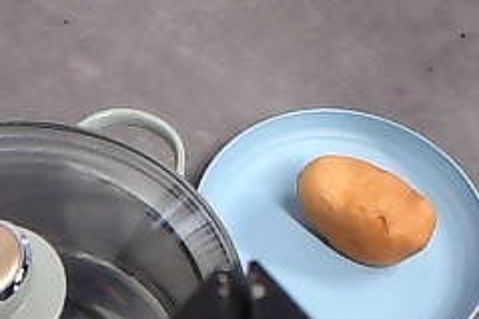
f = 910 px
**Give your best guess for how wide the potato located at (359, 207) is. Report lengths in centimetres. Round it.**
6 cm

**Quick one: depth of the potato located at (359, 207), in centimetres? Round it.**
58 cm

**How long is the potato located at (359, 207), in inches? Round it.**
4 in

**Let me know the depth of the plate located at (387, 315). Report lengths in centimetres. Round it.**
59 cm

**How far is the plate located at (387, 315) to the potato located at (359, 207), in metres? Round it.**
0.07 m

